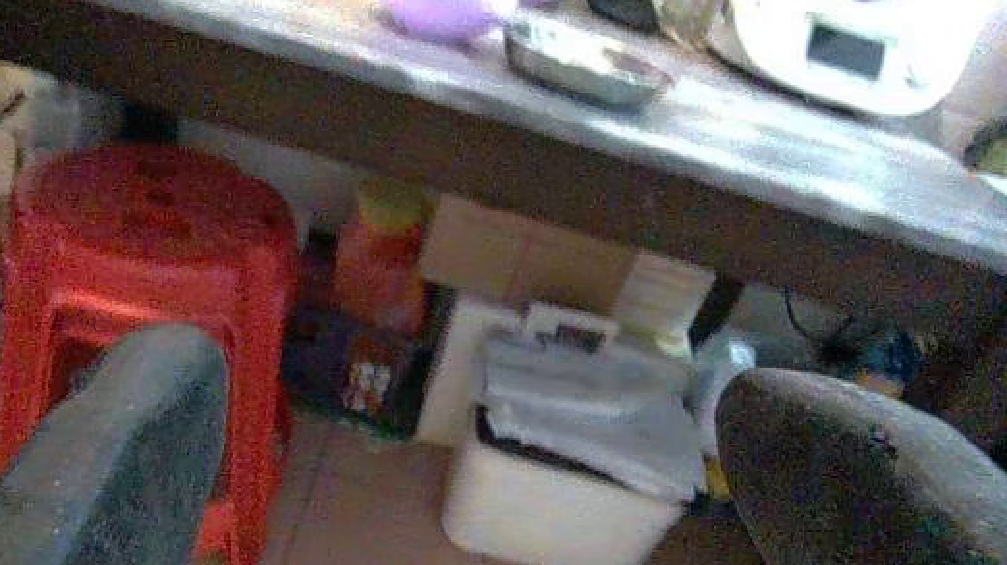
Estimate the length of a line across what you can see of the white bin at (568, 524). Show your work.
Physical size: about 30.4 cm
Edges: (451, 473), (648, 559)
Size in pixels = sqrt((648 - 451)^2 + (559 - 473)^2) = 215 px
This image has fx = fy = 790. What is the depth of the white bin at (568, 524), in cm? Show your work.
Distance from the camera = focal length * physical size / size in pixels = 790 * 30.4 / 215 = 111.7 cm
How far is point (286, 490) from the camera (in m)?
1.162
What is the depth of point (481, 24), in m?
0.661
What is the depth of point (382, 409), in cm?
131.8
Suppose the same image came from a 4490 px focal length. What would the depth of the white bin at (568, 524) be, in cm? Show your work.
Distance from the camera = focal length * physical size / size in pixels = 4490 * 30.4 / 215 = 634.9 cm
